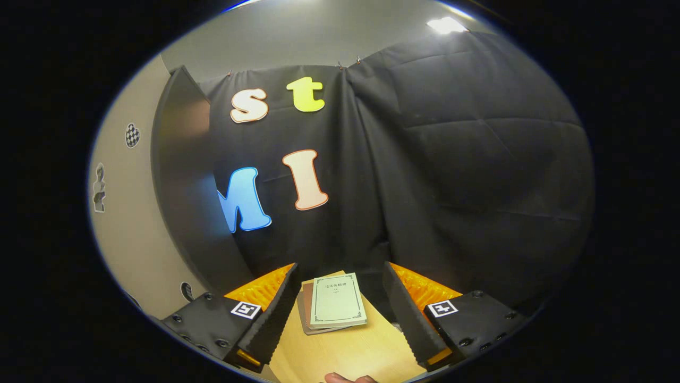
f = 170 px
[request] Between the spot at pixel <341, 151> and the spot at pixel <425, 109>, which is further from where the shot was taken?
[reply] Farther: the spot at pixel <341, 151>
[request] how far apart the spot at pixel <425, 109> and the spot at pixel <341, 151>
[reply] Straight line: 45.5cm.
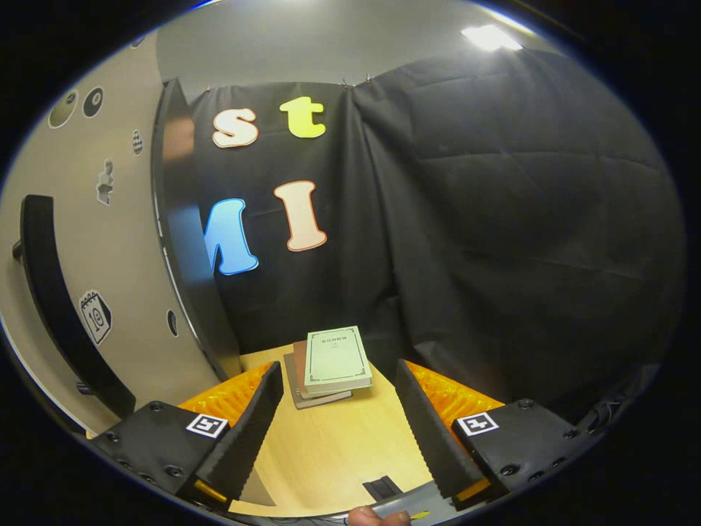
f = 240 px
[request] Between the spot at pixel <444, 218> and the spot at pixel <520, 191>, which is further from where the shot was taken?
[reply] Farther: the spot at pixel <444, 218>
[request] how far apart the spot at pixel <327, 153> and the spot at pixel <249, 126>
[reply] Straight line: 36.3cm.
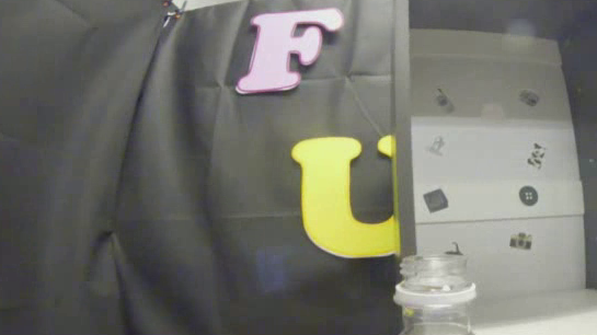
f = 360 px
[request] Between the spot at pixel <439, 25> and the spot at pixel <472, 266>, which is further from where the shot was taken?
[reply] Farther: the spot at pixel <439, 25>
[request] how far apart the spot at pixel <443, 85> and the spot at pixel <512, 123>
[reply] Straight line: 16.3cm.
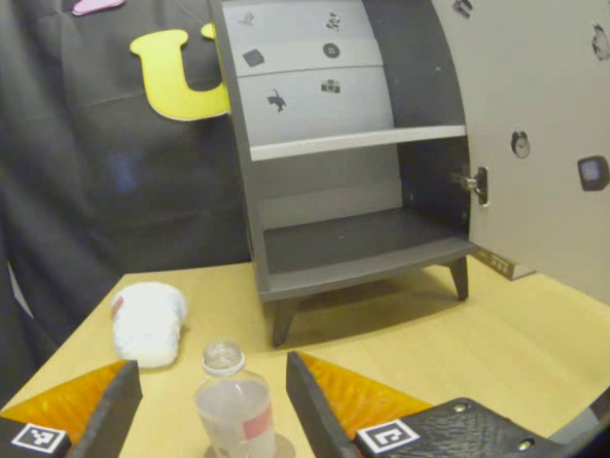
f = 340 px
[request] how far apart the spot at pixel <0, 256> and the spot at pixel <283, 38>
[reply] Straight line: 99.5cm.
